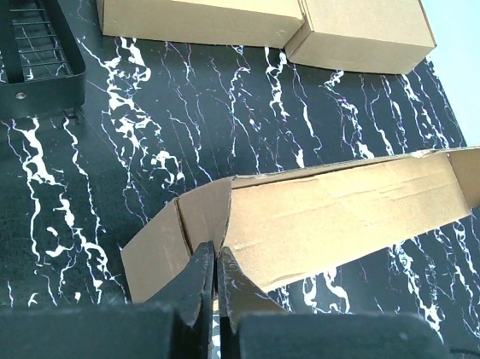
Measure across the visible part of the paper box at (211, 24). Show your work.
Real span ≈ 26.1 cm
Edge pixels: (101, 24), (301, 24)
Span in the image = 301 − 101 = 200 px
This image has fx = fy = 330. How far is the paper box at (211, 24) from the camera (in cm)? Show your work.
Distance from the camera = focal length × real span ÷ span in the image = 330 × 26.1 ÷ 200 = 43.1 cm
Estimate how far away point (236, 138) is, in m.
0.43
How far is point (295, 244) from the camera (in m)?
0.20
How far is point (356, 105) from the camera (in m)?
0.53
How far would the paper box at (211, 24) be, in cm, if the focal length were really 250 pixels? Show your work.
Distance from the camera = focal length × real span ÷ span in the image = 250 × 26.1 ÷ 200 = 32.6 cm
